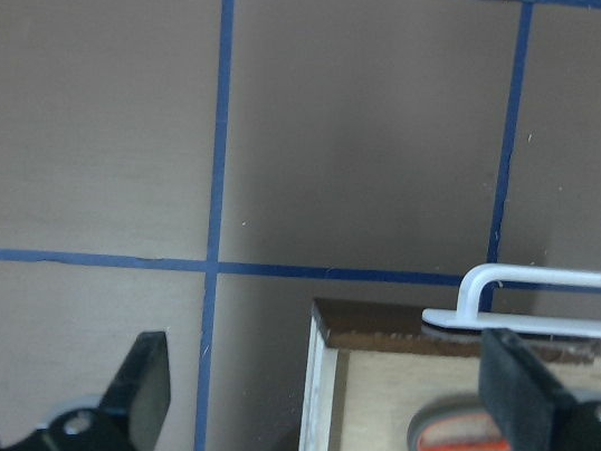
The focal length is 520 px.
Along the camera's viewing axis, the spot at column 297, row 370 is 45.9 cm out.
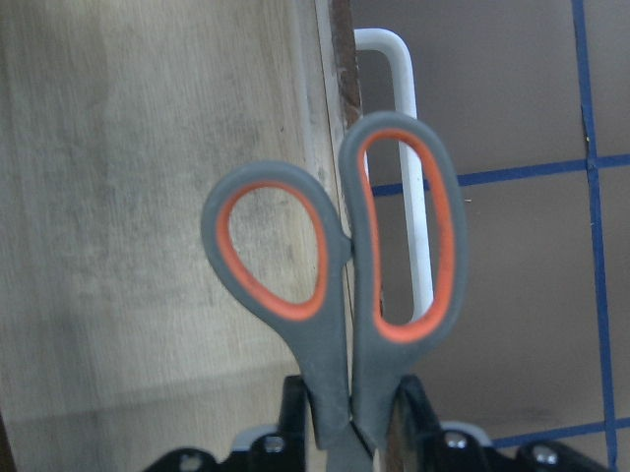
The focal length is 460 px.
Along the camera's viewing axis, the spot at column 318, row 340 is 13.9 cm out.
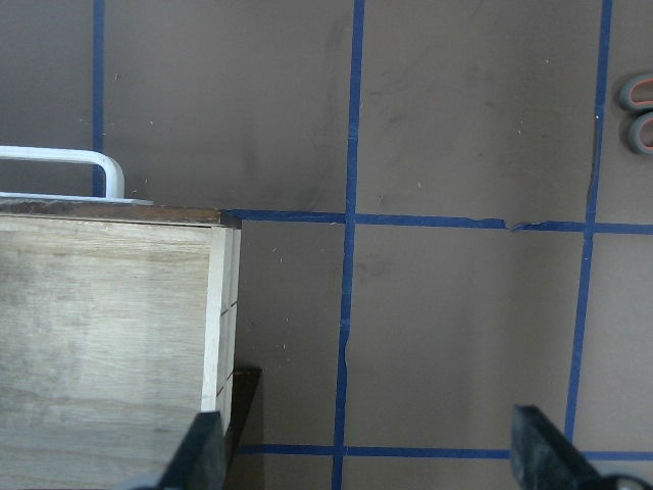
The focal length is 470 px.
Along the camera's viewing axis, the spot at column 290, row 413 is 48.1 cm out.
